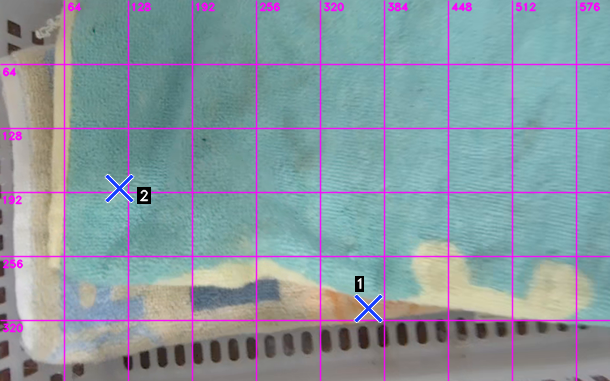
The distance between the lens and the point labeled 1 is 20.3cm.
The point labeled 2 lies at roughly 17.5cm from the camera.
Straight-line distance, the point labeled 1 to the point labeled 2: 11.9cm.
